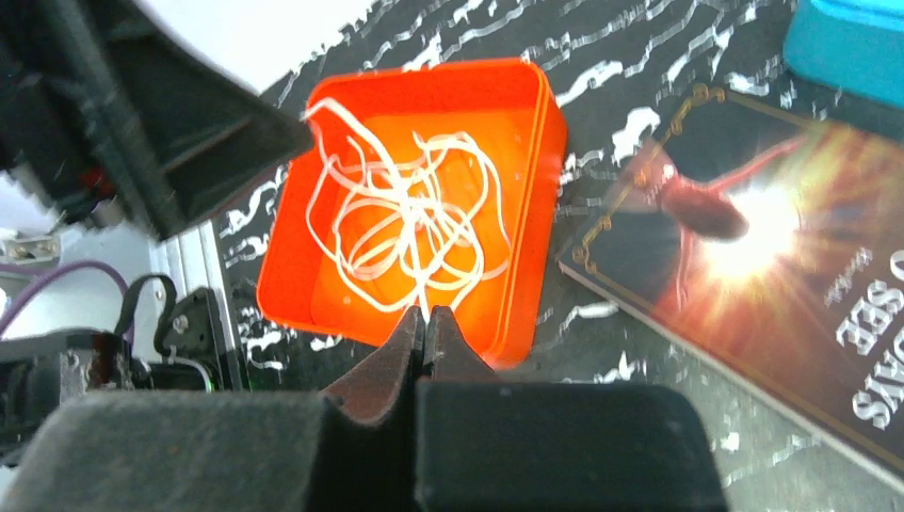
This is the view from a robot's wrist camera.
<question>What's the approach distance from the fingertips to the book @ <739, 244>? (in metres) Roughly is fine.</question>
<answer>0.08 metres</answer>
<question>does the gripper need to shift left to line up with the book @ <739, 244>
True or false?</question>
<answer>False</answer>
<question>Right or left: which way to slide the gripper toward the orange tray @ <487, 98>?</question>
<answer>Right</answer>
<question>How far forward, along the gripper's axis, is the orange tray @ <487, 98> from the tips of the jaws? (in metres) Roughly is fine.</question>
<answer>0.22 metres</answer>
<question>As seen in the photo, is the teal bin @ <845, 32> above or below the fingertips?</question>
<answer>Above</answer>
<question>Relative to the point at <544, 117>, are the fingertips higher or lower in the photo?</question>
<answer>Lower</answer>
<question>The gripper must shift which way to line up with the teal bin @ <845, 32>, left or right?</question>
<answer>Right</answer>
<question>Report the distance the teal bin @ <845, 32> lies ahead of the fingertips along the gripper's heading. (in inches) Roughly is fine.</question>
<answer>6 inches</answer>
